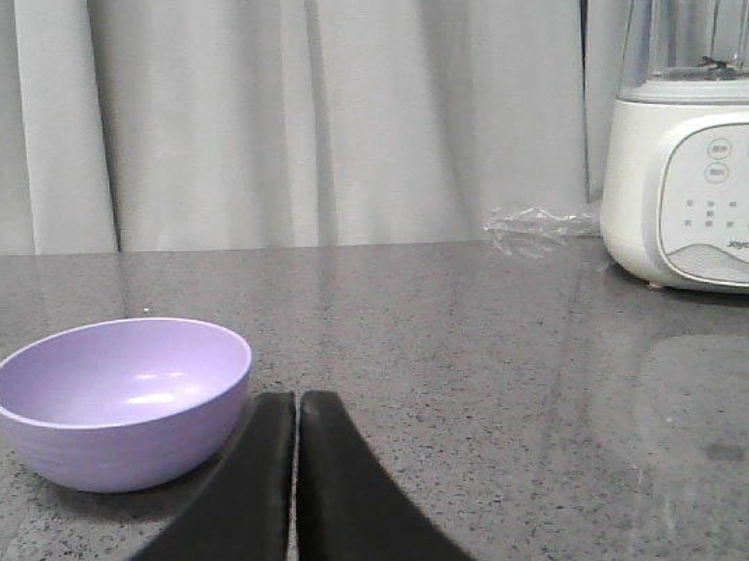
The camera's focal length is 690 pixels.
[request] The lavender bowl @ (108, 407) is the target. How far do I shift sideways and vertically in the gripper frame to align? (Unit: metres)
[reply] The gripper should go 0.106 m left and 0.146 m down.
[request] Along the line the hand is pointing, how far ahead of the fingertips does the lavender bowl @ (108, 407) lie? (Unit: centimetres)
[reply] About 24.4 cm along the axis.
